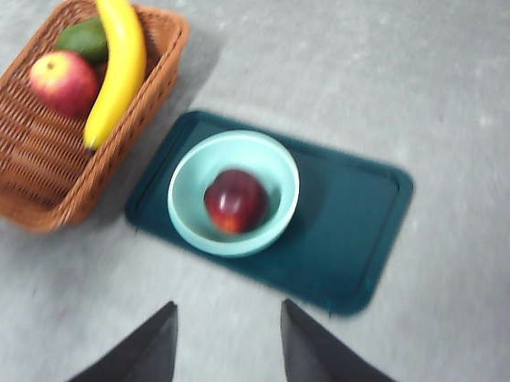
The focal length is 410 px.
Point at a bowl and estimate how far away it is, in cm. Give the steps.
Pixel: (251, 151)
Opposite edges: (218, 254), (249, 130)
Size in the image = sqrt((249 - 218)**2 + (254 - 130)**2) = 128 px
Real size ~ 12.3 cm
Distance = focal length * real size / size in the image = 410 * 12.3 / 128 = 39.4 cm
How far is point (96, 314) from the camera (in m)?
0.407
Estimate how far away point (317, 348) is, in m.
0.091
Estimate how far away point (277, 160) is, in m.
0.381
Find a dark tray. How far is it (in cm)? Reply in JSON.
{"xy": [327, 258], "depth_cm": 38.2}
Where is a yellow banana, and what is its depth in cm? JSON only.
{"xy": [124, 35], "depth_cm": 43.8}
